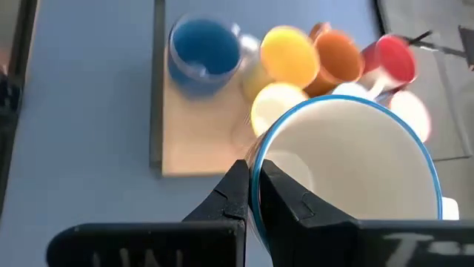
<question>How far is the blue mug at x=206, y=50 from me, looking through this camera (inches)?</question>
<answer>I'd estimate 12.8 in.</answer>
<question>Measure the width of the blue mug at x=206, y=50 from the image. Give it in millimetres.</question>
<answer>roughly 92 mm</answer>
